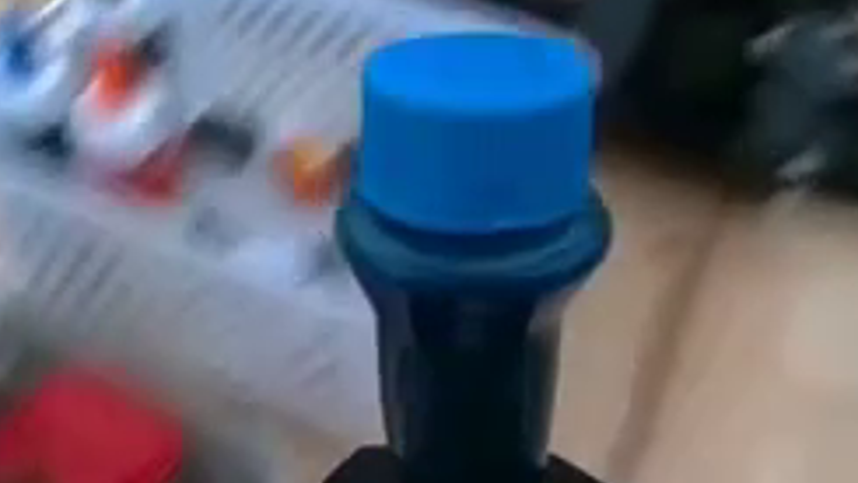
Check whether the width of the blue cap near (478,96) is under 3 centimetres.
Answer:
yes
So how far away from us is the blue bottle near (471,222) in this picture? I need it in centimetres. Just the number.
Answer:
7.8
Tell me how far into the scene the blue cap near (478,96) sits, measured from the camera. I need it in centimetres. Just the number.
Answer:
7.6
